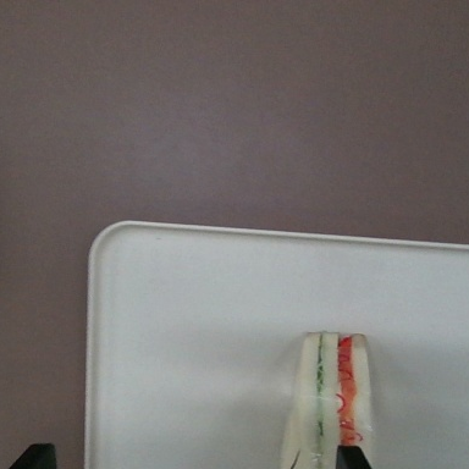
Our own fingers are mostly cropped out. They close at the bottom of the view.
**Question:** The distance from the gripper fingertips to the tray near <185, 367> is what?
**Answer:** 232 mm.

